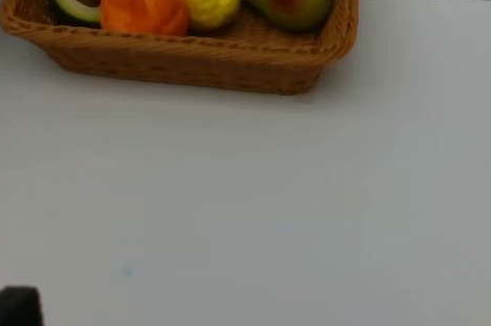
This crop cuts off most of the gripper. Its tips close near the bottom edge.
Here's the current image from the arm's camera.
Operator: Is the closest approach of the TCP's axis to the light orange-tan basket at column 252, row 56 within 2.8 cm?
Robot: No.
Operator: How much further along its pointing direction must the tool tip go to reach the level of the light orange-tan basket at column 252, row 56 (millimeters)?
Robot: ~365 mm.
